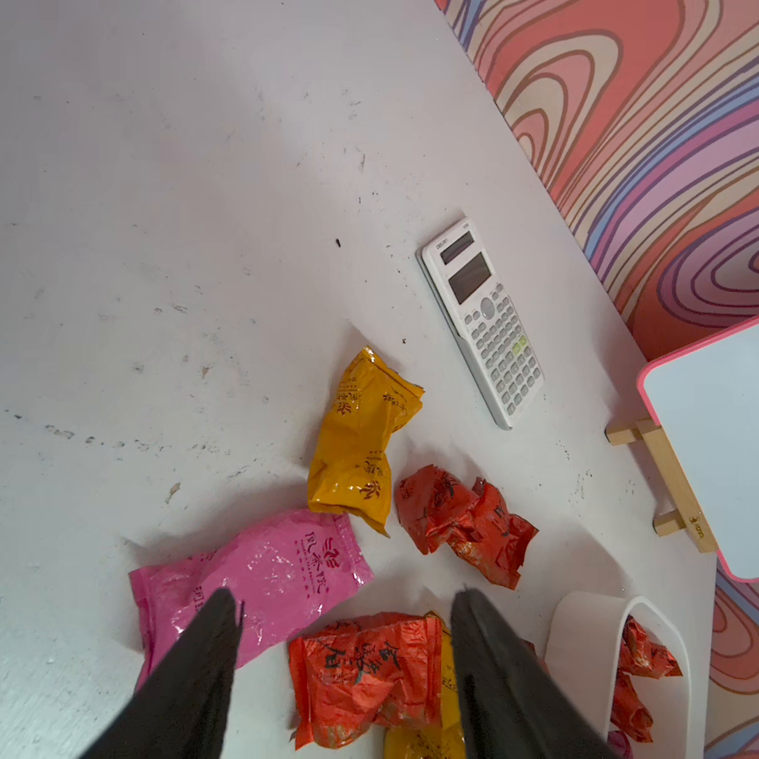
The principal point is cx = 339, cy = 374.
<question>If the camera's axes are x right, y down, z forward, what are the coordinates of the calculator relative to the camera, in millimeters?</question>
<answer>(106, -71, 367)</answer>
